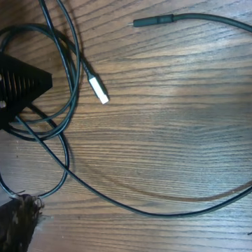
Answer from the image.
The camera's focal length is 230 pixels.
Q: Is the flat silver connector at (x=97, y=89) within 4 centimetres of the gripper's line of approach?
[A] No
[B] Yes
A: [A]
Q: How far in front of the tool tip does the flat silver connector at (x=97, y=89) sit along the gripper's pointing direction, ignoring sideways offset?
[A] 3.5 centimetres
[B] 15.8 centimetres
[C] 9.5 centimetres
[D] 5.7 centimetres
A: [B]
